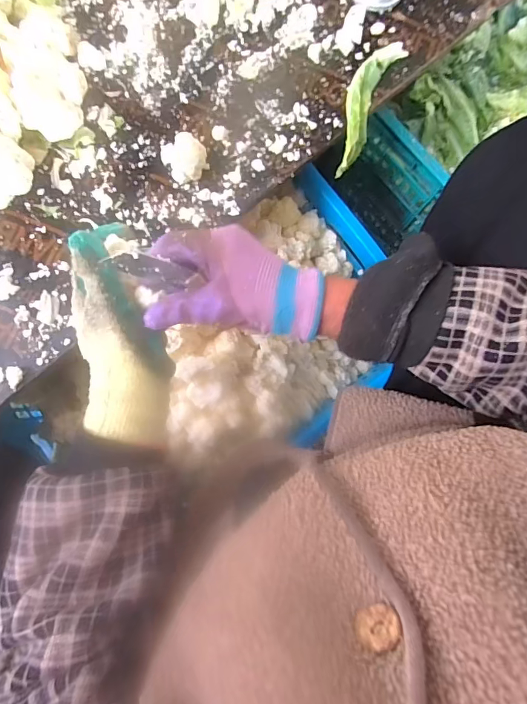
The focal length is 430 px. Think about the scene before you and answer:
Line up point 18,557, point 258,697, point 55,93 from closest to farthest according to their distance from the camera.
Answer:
point 258,697 < point 18,557 < point 55,93

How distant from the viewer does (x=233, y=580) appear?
0.684 ft

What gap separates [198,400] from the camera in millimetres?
492

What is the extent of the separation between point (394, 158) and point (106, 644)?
2.244ft

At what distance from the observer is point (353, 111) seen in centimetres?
48.0

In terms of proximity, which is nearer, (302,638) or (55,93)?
(302,638)

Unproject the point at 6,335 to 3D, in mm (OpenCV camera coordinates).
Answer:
(-271, -18, 454)

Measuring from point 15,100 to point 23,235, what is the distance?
0.133 metres

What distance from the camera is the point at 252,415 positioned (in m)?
0.519

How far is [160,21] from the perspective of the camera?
49.9cm

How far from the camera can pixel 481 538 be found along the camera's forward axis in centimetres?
18.8

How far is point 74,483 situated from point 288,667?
18.6cm

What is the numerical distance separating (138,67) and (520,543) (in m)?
0.568

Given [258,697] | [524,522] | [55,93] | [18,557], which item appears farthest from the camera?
[55,93]

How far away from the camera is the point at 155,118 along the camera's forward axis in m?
0.485

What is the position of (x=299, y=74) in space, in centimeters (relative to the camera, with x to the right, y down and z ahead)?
(4.1, -32.5, 50.0)

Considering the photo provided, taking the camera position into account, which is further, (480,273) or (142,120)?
(142,120)

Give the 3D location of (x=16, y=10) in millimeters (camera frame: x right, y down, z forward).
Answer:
(-279, -386, 482)

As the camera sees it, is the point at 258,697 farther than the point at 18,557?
No

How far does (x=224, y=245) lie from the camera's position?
30.8 cm

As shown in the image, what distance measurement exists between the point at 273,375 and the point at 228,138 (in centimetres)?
27.7

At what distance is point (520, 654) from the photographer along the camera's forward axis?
0.151m

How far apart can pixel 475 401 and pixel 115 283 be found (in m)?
0.297
